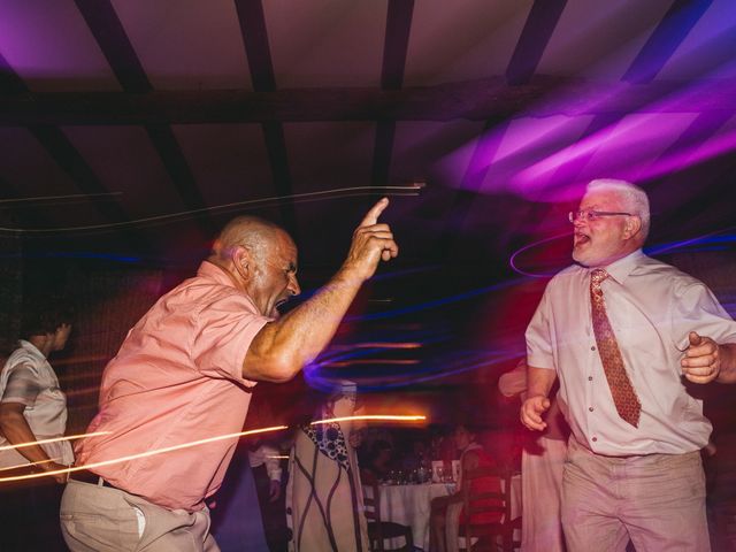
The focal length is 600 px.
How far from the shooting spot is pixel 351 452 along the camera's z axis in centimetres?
532

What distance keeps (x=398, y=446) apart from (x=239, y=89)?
23.4ft

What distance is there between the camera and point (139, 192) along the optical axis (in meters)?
6.25

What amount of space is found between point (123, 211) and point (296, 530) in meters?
3.90

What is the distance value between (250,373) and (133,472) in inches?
24.2

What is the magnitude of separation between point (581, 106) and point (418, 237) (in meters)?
3.60

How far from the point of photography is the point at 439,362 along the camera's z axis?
12.3 meters

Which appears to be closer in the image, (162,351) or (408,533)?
(162,351)

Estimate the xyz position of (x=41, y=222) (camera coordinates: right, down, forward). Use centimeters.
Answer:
(-368, -60, 673)

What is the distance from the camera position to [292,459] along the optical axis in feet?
17.5

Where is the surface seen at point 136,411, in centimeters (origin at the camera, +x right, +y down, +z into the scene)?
(-86, 50, 221)

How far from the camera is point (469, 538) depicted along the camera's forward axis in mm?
5531

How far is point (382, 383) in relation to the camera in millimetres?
13227

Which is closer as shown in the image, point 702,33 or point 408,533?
point 702,33

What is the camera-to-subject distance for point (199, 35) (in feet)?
13.4

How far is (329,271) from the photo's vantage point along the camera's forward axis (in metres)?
8.77

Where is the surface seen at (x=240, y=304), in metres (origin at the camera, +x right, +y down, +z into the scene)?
(-0.45, 0.10, 2.12)

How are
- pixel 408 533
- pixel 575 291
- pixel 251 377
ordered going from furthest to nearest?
pixel 408 533 → pixel 575 291 → pixel 251 377

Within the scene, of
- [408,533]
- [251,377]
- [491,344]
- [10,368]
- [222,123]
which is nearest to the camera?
[251,377]

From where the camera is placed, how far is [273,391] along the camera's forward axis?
7.01 m

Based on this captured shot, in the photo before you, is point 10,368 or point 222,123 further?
point 222,123

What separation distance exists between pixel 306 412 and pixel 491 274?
14.4 ft

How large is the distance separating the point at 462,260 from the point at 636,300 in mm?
6003
